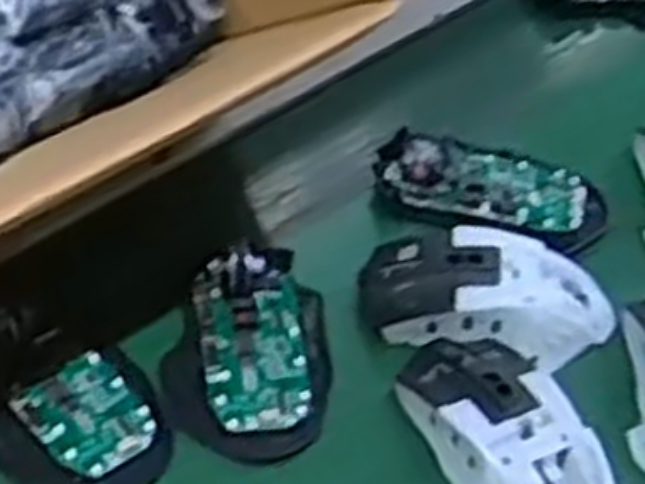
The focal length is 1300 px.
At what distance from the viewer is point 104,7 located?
0.593 meters

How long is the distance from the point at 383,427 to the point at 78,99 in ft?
0.653

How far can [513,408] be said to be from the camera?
1.761 feet

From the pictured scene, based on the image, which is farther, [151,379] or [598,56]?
[598,56]

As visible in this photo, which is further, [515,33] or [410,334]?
[515,33]

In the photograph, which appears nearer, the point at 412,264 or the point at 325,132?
the point at 412,264

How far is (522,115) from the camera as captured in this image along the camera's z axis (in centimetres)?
81.6

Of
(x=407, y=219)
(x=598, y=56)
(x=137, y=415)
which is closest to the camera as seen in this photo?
(x=137, y=415)

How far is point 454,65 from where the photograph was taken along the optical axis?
2.739 feet

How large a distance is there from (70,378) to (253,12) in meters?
0.197

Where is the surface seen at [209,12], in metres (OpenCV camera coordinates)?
(-0.055, -0.109, 0.632)

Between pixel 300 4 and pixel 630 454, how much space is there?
24.7 centimetres

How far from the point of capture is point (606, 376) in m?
0.596

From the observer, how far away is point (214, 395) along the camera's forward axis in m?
0.564

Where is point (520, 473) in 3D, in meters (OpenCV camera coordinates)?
(0.079, 0.092, 0.520)

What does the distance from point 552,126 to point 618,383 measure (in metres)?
0.251

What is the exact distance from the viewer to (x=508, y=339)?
0.588 meters

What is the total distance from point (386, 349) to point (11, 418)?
0.171m

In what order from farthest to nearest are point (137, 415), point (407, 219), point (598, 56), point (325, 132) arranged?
point (325, 132) → point (598, 56) → point (407, 219) → point (137, 415)

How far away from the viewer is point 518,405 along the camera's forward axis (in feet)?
1.765

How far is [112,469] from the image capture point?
0.531 m

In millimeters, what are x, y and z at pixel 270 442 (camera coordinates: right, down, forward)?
(-22, 85, 545)

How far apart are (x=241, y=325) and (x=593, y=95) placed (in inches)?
11.92
